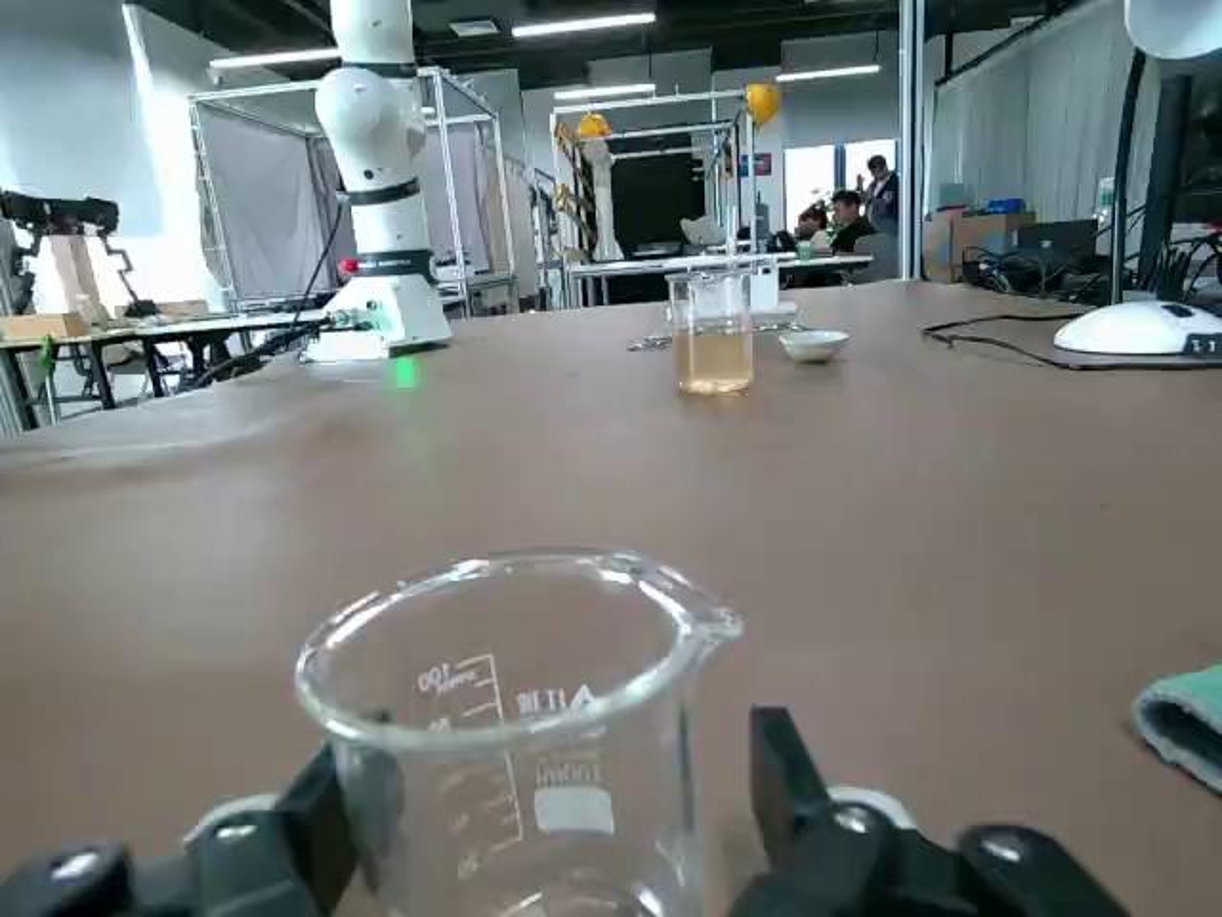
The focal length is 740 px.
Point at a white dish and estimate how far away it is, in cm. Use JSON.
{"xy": [804, 344], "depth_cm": 73.2}
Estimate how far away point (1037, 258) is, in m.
1.32
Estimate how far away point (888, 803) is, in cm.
14.8
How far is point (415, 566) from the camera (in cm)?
32.2
